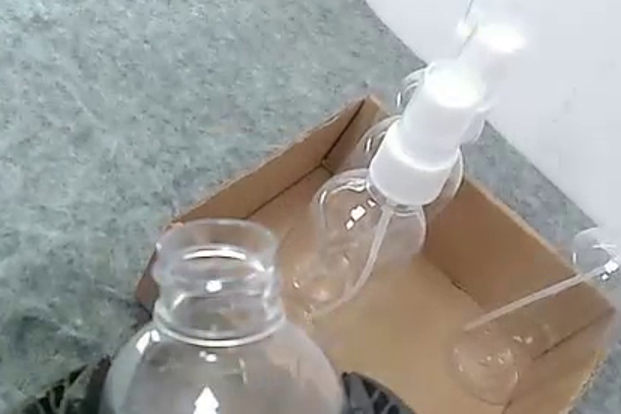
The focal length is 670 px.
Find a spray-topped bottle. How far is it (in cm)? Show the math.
Pixel: (363, 228)
Edge pixels: (355, 169), (425, 232)
Apparent size = √((425 - 355)² + (232 - 169)²) = 94 px
Physical size ≈ 3.7 cm
Depth = focal length · physical size / apparent size = 670 · 3.7 / 94 = 26.4 cm
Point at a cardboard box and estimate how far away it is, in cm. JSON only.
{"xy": [483, 258], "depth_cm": 37.8}
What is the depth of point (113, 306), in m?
0.319
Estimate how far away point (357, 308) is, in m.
0.363
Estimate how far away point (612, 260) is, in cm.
28.9
